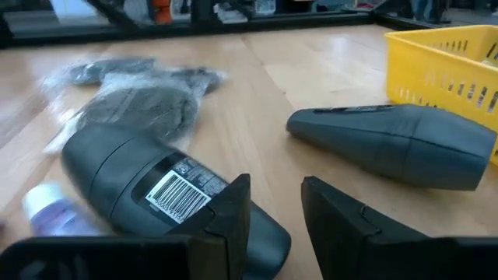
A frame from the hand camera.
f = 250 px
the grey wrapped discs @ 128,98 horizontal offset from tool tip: Left: 11.1 cm
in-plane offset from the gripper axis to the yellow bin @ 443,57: Right: 11.2 cm, up: 4.9 cm
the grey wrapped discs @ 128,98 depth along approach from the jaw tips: 11.0 cm
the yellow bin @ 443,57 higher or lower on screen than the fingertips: Higher
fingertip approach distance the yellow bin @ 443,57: 7.2 cm
